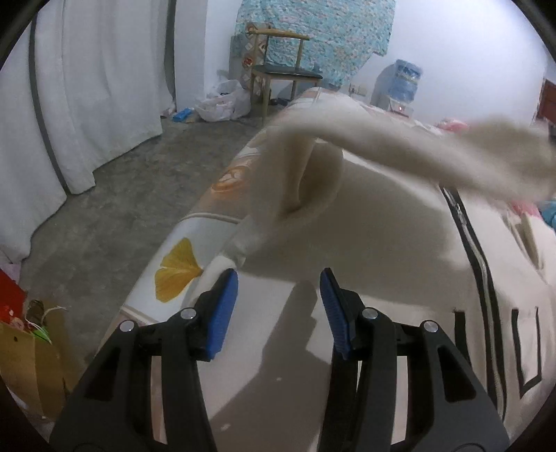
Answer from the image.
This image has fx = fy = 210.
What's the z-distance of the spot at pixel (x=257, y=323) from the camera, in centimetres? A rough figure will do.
11 centimetres
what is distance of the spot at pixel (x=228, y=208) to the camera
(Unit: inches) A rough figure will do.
7 inches
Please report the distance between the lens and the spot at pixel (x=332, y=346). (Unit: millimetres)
102 millimetres
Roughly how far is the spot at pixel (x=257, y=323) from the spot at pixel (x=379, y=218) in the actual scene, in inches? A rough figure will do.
5 inches
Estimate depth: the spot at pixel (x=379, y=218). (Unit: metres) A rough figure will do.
0.17 metres
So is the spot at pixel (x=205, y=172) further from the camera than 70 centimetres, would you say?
Yep
